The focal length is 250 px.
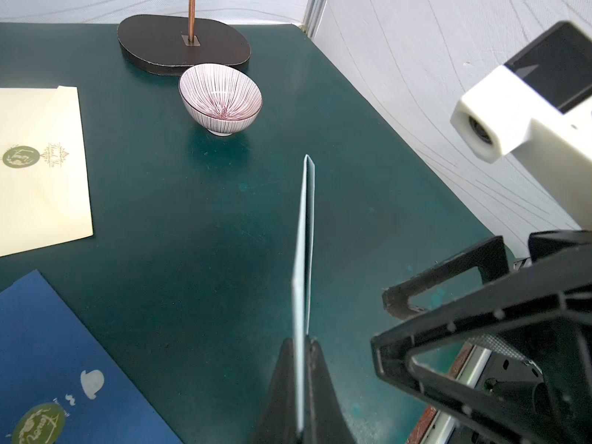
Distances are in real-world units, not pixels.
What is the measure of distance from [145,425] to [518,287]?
0.275m

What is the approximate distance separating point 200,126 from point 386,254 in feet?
1.096

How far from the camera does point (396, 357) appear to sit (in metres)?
0.098

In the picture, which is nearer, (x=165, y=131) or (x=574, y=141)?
(x=574, y=141)

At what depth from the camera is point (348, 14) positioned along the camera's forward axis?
1.854ft

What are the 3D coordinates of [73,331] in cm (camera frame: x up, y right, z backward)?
(-9.0, -19.7, -22.7)

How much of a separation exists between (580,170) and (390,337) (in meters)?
0.093

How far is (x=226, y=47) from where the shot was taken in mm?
457

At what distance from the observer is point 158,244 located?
11.09 inches

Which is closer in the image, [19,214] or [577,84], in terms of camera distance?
[577,84]

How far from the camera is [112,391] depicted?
8.52 inches

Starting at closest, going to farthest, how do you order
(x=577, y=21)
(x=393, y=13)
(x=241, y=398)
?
(x=241, y=398) < (x=577, y=21) < (x=393, y=13)

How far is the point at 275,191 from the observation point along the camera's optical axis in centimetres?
36.2

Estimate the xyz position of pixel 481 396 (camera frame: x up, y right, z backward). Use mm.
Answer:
(-56, 64, -85)

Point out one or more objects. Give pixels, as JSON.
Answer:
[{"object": "envelope", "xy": [305, 238]}]

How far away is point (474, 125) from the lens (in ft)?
0.363

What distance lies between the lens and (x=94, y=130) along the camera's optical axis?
32.4 centimetres

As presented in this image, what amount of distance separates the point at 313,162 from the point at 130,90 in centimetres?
29.4
